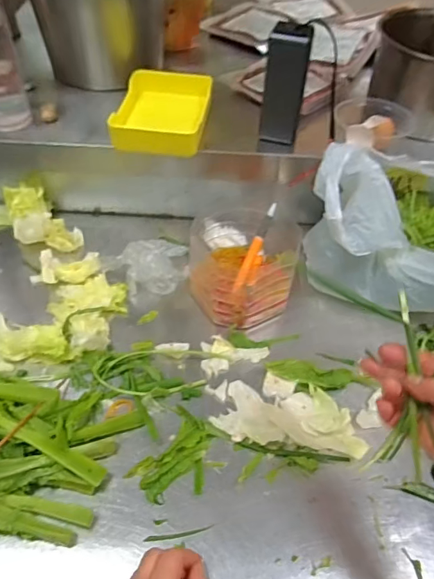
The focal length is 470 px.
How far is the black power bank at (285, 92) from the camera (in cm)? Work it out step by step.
Endpoints: (293, 22), (275, 145)
Real span ≈ 16.5 cm
Apparent span = √((293 - 275)² + (145 - 22)²) = 124 px
Depth = focal length × real span / apparent span = 470 × 16.5 / 124 = 62.5 cm
